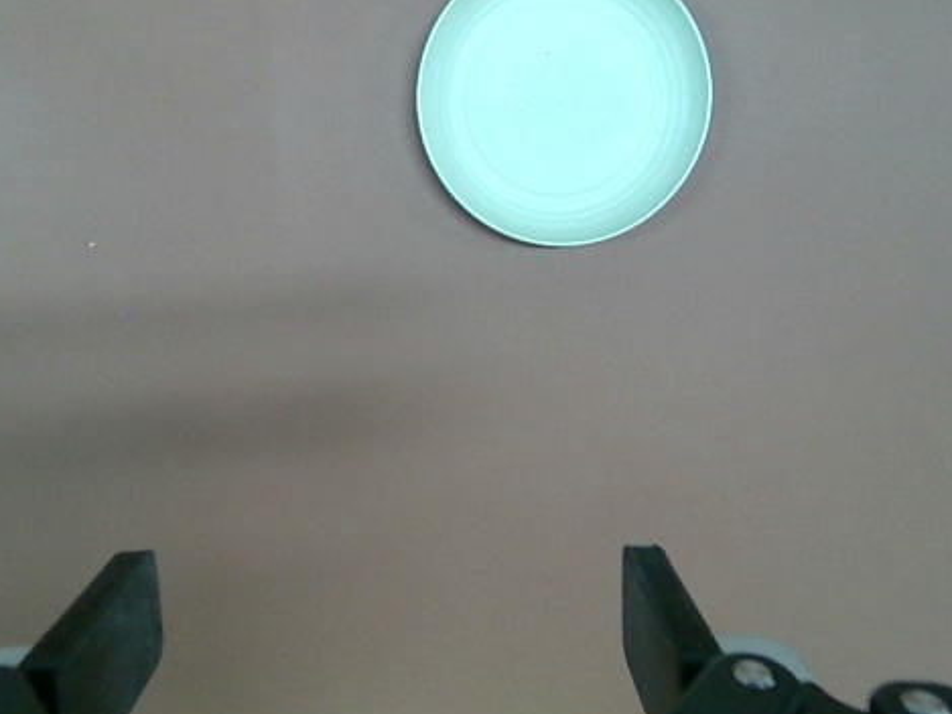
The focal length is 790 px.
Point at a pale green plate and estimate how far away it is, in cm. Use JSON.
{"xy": [563, 90], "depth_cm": 61.6}
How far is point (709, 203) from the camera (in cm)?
63.4
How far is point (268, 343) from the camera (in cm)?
64.1
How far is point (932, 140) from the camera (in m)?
0.63
